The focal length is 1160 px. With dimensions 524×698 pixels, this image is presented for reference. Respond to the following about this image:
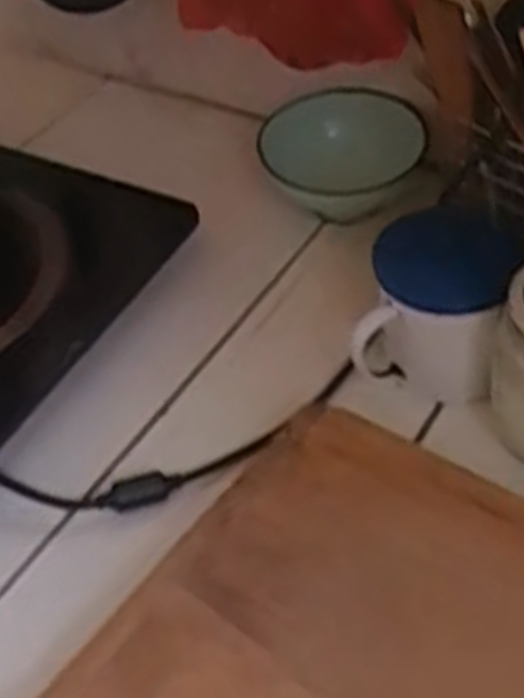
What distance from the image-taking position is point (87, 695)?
0.623 m

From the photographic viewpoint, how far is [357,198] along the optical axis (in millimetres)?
877

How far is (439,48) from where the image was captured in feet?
2.305

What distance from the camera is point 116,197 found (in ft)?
2.915

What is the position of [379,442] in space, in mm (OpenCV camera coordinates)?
(70, 55, 693)

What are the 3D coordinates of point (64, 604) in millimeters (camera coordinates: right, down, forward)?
(-114, 147, 708)

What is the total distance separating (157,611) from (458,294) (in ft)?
0.857

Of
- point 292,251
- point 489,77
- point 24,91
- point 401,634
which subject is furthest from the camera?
point 24,91

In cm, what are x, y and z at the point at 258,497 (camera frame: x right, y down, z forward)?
(-0.1, 8.4, 68.3)

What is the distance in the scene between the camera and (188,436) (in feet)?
2.579

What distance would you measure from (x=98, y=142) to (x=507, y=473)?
471 millimetres

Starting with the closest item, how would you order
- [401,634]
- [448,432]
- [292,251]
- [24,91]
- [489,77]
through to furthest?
[401,634] → [489,77] → [448,432] → [292,251] → [24,91]

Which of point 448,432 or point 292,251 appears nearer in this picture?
point 448,432

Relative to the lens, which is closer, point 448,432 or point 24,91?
point 448,432

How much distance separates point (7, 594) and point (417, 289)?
30.4cm

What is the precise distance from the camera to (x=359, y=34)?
0.780m

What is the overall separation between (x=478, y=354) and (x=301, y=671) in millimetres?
231

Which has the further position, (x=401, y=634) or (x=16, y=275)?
(x=16, y=275)

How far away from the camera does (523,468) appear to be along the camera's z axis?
762 millimetres

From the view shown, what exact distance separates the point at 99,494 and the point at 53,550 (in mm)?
46

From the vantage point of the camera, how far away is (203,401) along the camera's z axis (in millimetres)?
803

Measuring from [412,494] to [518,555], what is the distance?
66 mm

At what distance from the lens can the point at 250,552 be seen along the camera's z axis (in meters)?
0.652
